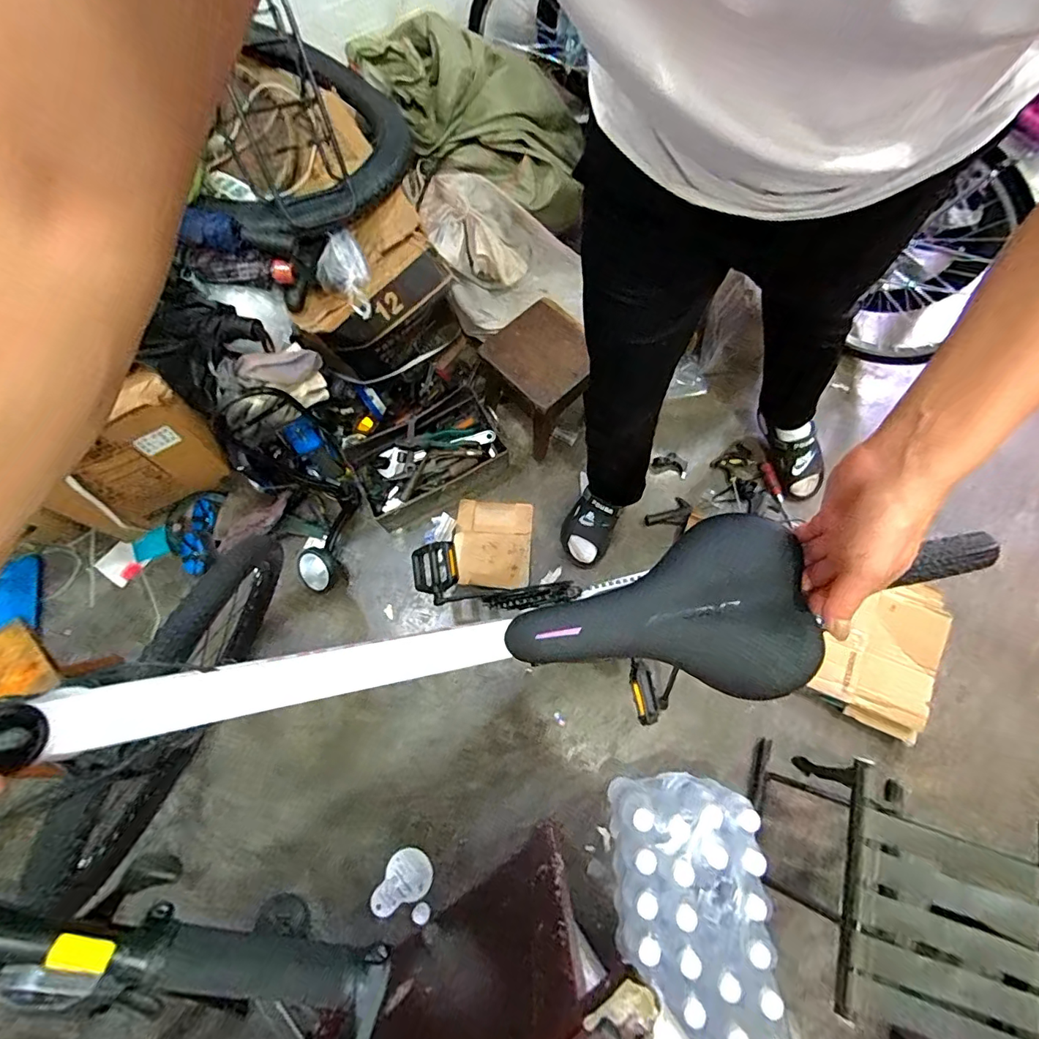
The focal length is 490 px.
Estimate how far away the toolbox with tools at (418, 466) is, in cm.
124.4
